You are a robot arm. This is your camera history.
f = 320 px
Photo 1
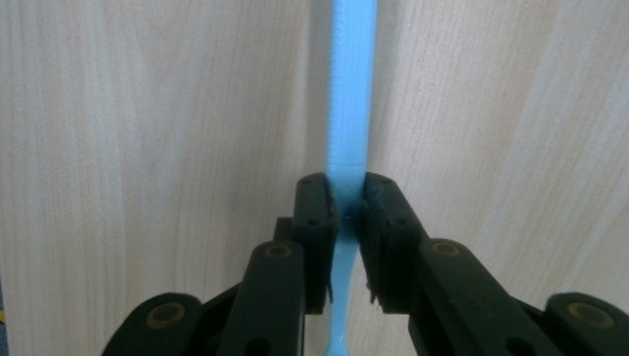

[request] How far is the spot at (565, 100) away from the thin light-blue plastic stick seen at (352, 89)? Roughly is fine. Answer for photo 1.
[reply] Just about 83 millimetres.
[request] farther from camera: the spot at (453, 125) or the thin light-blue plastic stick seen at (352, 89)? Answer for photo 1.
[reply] The spot at (453, 125), I'd say.
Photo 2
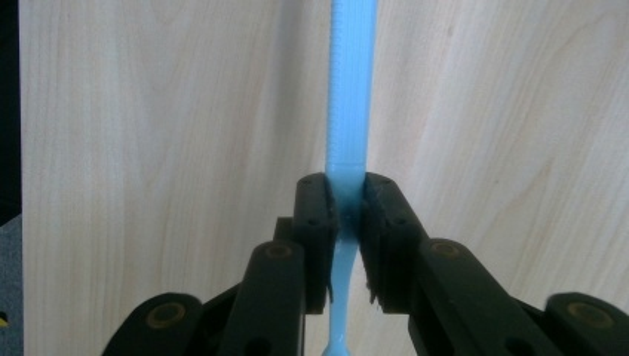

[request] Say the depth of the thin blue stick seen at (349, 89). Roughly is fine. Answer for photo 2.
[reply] 76 millimetres or so.
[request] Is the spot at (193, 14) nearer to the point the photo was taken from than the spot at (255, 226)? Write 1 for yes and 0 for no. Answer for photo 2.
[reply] 1
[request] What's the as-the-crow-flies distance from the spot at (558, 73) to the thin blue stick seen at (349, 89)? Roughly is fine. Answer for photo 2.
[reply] It's about 131 millimetres.
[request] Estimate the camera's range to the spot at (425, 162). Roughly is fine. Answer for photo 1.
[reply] It's about 117 millimetres away.
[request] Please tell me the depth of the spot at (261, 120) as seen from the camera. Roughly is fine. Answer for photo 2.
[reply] I'd estimate 153 millimetres.
